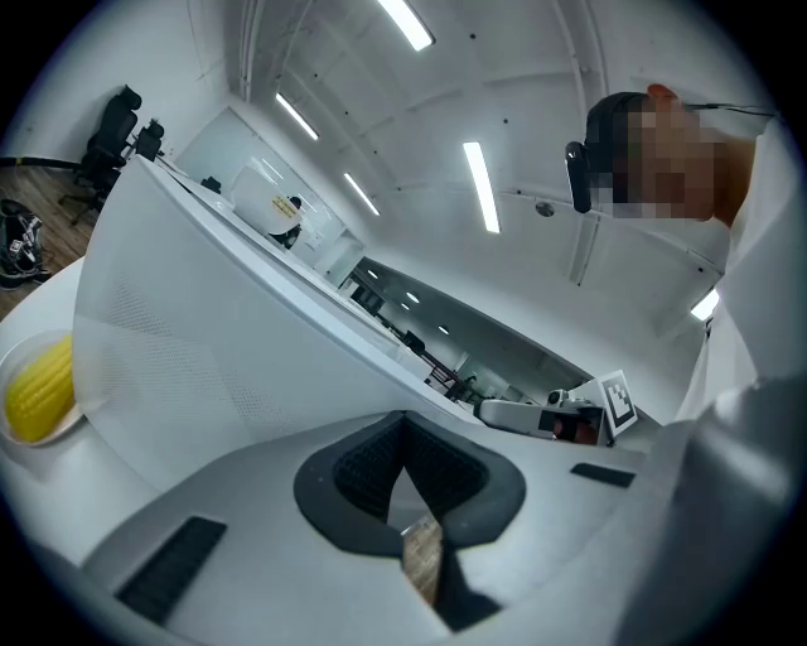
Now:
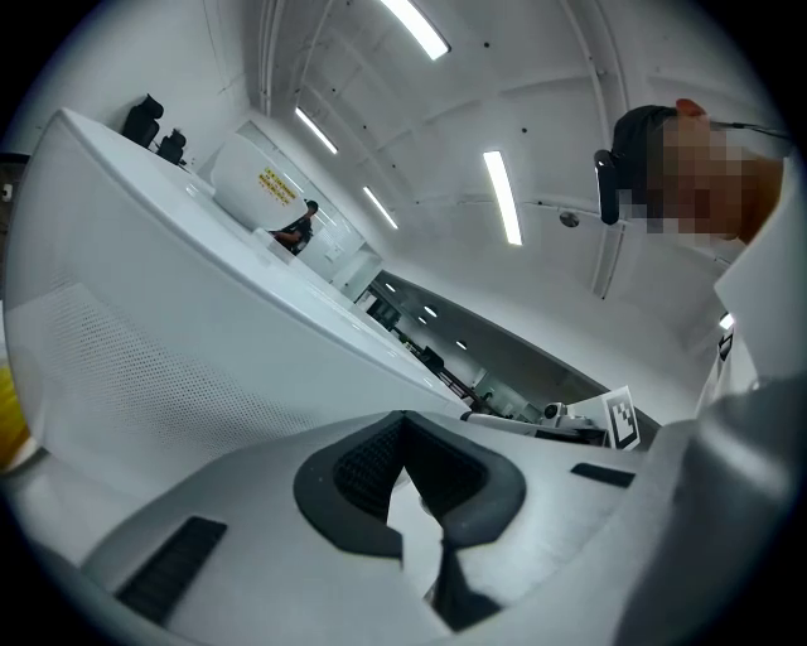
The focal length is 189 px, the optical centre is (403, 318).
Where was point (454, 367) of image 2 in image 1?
[436, 351]
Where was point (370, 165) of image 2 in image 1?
[351, 152]
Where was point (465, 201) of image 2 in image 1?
[446, 189]
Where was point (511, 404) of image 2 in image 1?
[493, 386]
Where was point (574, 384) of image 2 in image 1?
[553, 367]
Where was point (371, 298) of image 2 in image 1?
[353, 285]
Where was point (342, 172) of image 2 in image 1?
[323, 158]
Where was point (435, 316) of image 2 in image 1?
[417, 301]
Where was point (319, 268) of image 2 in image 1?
[303, 257]
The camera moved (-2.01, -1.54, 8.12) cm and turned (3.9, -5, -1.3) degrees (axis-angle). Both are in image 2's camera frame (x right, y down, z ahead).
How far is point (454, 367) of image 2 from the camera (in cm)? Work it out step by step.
Same point in image 1: (436, 351)
Lens distortion: small
Corrected for the turn = (436, 351) rotated by (-3.9, 5, 1.3) degrees = (453, 366)
Shift in x = 453 - 454 = -1 px, too small to triangulate
Depth ≈ 465.5 cm
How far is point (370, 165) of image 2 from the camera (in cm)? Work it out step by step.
Same point in image 1: (351, 152)
Lens distortion: too large to triangulate
Depth ≈ 394.4 cm
